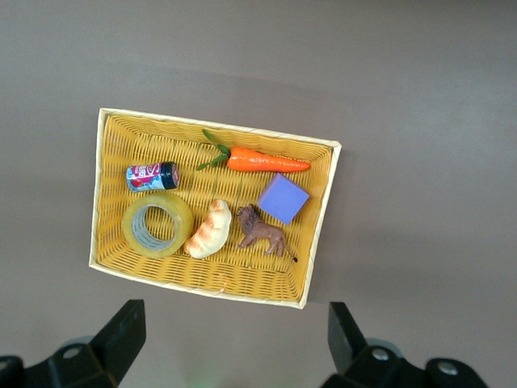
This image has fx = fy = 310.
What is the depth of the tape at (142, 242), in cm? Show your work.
Actual span ≈ 12.1 cm
Edge pixels: (133, 248), (182, 199)
Span in pixels = √((182 - 133)² + (248 - 199)²) = 69 px
Distance from the camera = focal length · actual span / span in pixels = 310 · 12.1 / 69 = 54.4 cm
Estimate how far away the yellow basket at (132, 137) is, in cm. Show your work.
Actual span ≈ 38.3 cm
Edge pixels: (94, 192), (320, 225)
Span in pixels = √((320 - 94)² + (225 - 192)²) = 228 px
Distance from the camera = focal length · actual span / span in pixels = 310 · 38.3 / 228 = 52.1 cm
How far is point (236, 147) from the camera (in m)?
0.533
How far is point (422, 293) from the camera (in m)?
0.591
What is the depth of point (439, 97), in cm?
53.6
